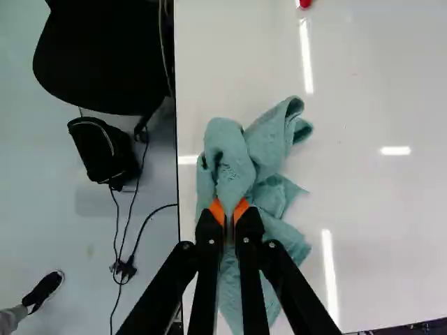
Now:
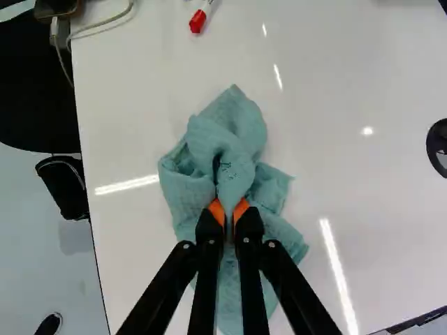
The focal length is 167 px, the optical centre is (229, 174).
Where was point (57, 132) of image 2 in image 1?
[111, 90]
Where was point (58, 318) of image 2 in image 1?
[60, 276]
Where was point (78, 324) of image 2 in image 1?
[79, 285]
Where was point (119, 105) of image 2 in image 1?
[218, 63]
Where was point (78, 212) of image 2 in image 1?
[103, 176]
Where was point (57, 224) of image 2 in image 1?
[76, 185]
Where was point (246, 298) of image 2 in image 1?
on the gripper
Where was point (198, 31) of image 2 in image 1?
[305, 6]
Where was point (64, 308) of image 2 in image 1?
[67, 268]
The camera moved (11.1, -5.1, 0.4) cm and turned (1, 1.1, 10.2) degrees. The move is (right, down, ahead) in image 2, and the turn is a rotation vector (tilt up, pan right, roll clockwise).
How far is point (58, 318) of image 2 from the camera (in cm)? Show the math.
In image 1: (60, 276)
Lens distortion: too large to triangulate
Depth ≈ 93.5 cm
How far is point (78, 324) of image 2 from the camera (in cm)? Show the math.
In image 1: (79, 285)
Lens distortion: too large to triangulate
Depth ≈ 93.6 cm
